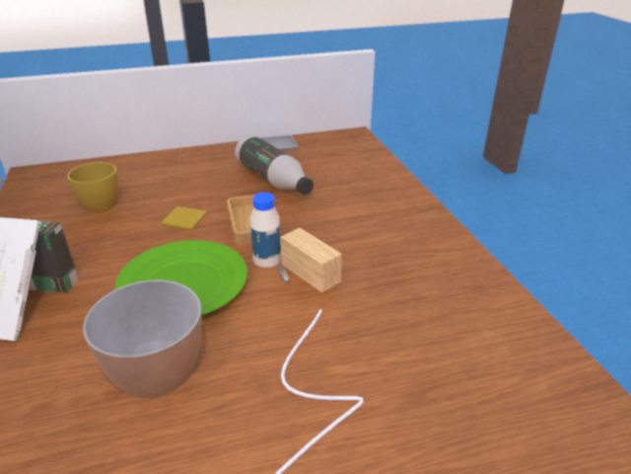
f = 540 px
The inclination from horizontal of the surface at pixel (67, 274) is 90°.
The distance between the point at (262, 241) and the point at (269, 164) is 0.245 m.
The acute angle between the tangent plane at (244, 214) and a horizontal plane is 0°.
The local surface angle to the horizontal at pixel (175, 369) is 78°.
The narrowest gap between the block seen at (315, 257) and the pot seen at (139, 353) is 0.180 m.
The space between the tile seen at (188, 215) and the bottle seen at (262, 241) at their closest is 0.132 m.
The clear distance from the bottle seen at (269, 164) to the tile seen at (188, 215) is 0.132 m.
